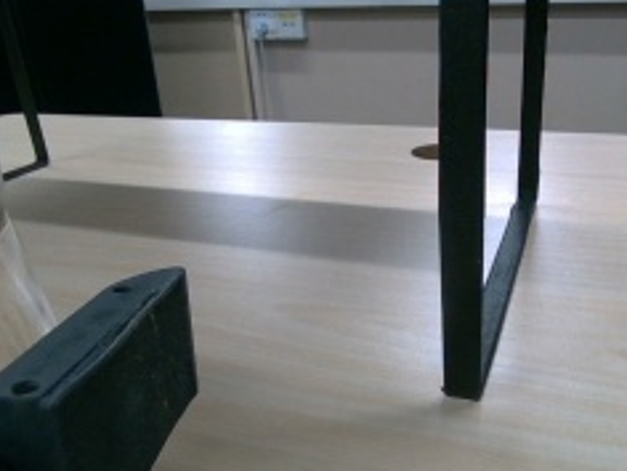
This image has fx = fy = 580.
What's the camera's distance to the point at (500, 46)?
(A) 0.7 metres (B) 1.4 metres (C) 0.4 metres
B

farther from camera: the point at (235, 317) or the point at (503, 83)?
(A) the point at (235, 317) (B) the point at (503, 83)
B

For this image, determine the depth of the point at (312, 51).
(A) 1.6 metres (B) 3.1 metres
A

